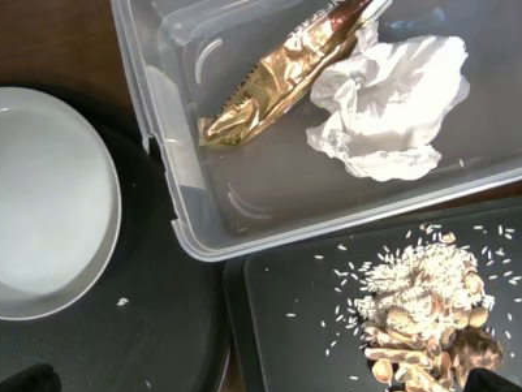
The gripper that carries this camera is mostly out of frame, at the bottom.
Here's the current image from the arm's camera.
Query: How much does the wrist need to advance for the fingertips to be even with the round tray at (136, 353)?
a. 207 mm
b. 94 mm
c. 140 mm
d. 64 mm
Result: a
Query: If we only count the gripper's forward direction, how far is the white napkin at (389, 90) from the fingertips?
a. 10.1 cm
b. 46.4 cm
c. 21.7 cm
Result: c
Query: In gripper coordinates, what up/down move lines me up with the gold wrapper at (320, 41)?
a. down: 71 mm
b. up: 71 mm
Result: b
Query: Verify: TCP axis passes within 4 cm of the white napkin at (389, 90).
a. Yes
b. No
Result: b
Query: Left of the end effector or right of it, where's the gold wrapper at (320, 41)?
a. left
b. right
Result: b
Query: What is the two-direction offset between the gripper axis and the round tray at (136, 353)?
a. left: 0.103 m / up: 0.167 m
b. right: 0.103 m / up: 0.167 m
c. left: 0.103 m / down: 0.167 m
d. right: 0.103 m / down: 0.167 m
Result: c
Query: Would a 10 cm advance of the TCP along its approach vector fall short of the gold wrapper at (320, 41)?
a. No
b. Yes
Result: b
